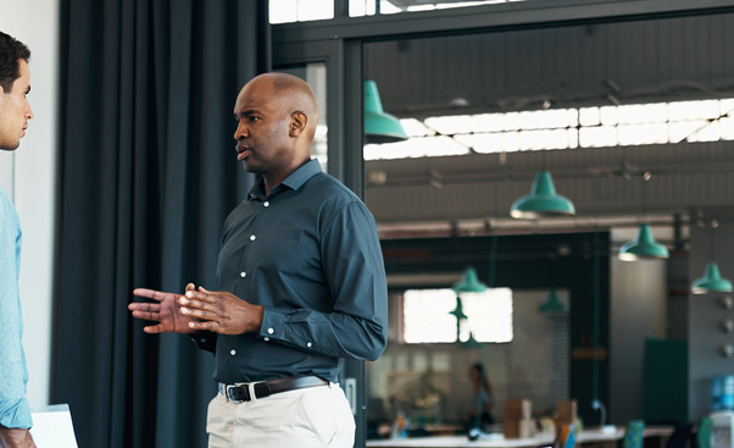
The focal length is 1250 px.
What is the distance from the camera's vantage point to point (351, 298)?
2.90 metres

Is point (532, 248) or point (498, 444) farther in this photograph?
point (532, 248)

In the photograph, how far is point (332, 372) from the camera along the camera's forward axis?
293 cm

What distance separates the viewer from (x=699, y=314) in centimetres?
1588

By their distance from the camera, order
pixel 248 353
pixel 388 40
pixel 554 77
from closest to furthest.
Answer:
pixel 248 353 → pixel 388 40 → pixel 554 77

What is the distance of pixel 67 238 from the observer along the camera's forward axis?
4.54 m

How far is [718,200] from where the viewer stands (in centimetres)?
1444

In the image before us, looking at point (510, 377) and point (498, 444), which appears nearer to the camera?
point (498, 444)

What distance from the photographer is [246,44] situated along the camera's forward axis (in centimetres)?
451

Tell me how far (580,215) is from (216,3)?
11.0 meters

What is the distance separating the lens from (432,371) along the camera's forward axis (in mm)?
16340

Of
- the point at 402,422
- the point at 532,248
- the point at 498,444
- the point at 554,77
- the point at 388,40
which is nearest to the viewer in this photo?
the point at 388,40

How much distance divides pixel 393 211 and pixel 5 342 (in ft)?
44.1

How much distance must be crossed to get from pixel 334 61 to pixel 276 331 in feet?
6.57

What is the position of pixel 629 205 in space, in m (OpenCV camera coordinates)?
(3.00, -0.20, 14.57)

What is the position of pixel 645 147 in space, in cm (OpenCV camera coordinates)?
(303, -83, 1395)

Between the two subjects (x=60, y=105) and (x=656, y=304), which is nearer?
(x=60, y=105)

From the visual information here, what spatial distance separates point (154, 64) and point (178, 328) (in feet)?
6.68

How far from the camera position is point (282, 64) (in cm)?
469

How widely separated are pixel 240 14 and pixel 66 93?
723 millimetres

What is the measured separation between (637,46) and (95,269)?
7572 mm

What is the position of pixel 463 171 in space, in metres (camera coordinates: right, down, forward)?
(1.13, -0.60, 14.80)

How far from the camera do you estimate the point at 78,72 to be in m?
4.63
